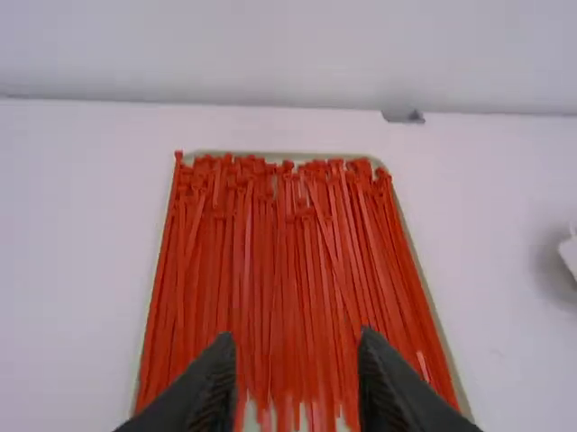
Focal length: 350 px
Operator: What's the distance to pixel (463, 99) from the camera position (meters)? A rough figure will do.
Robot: 0.58 m
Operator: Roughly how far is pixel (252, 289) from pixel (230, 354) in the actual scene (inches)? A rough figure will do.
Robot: 10 in
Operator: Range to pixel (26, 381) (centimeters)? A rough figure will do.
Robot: 27 cm
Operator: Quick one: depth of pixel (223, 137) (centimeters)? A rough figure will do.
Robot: 47 cm
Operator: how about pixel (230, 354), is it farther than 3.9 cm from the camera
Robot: yes
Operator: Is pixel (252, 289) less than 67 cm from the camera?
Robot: yes
